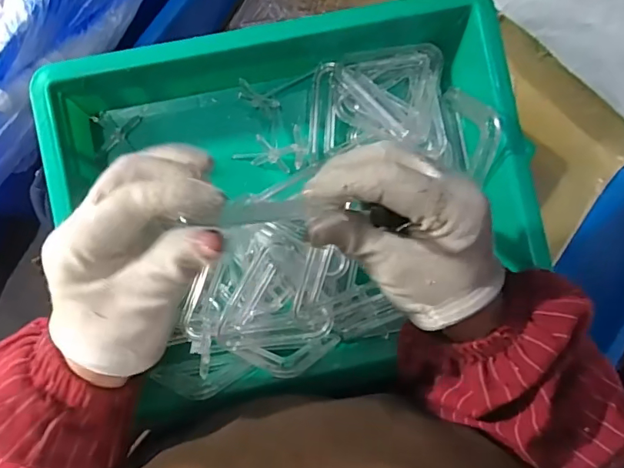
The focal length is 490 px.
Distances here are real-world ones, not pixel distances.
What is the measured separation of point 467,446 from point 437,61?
31.1 centimetres

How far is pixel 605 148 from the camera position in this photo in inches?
41.34

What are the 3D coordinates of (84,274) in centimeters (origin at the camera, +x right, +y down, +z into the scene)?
(-10.4, 1.8, 21.2)

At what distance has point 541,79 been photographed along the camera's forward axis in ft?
3.110

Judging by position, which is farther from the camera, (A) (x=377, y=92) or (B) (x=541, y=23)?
(B) (x=541, y=23)

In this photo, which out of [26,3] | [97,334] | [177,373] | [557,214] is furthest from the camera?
[557,214]

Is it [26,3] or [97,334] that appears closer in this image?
[97,334]

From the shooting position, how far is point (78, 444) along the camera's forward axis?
0.241 metres

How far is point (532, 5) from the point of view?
0.784 metres

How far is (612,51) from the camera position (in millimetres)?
804

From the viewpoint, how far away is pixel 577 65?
0.827 meters

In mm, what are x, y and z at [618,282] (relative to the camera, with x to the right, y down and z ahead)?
(510, 82, 874)

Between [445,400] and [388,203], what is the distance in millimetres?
140

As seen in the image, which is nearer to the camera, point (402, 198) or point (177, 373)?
point (402, 198)

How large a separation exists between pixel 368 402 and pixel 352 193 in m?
0.134

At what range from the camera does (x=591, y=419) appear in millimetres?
291

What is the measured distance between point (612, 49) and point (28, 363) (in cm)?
90.3

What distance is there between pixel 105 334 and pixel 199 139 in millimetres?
252

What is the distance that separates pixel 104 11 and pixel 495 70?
430 mm

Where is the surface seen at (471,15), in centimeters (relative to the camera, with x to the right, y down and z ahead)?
(12.0, -16.7, 38.4)

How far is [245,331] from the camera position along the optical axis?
39.8 cm

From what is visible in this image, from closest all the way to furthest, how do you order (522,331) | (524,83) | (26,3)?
(522,331) → (26,3) → (524,83)

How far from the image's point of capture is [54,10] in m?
0.478
